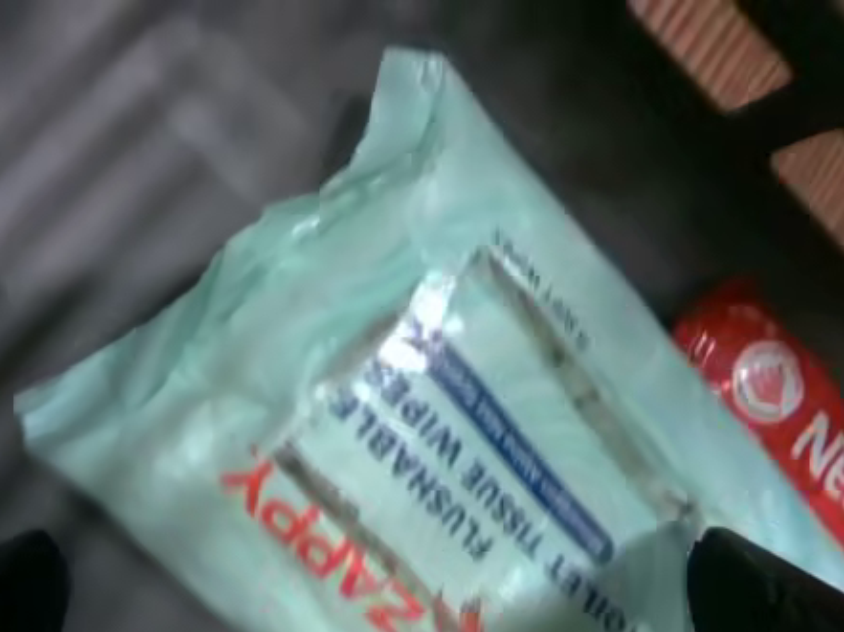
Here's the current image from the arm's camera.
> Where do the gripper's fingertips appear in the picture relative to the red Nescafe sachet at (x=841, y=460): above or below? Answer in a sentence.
In the picture, the gripper's fingertips are below the red Nescafe sachet at (x=841, y=460).
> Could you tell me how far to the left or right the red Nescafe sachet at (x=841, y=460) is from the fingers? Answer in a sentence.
Seen from the wrist camera, the red Nescafe sachet at (x=841, y=460) is offset from the fingertips by 8.8 cm to the right.
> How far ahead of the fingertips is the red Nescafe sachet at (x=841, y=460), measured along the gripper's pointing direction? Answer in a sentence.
The forward distance from the fingertips along the gripper's axis to the red Nescafe sachet at (x=841, y=460) is 2.6 cm.
